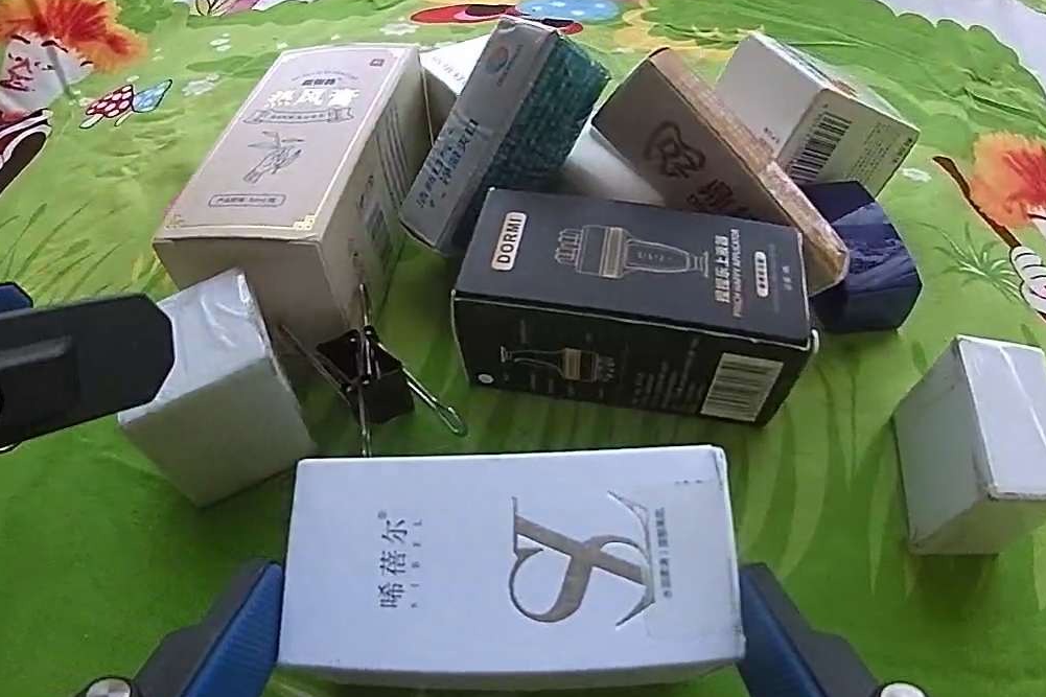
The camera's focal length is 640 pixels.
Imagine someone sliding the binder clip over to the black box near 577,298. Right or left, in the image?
right

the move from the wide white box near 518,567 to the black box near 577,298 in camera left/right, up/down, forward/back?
14mm right / 51mm up / 34mm forward

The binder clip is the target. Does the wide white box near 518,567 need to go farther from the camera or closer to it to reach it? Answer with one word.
farther

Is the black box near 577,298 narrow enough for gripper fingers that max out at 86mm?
yes

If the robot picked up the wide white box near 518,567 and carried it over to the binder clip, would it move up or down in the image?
up

